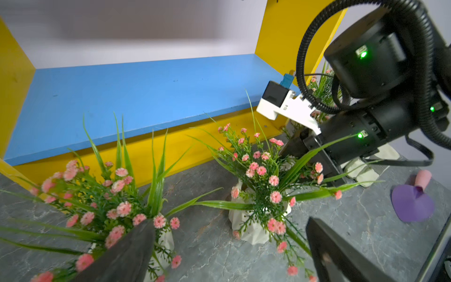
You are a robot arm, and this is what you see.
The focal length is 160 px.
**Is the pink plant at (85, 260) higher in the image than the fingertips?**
no

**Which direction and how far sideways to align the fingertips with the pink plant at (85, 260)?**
10.0 centimeters to the left

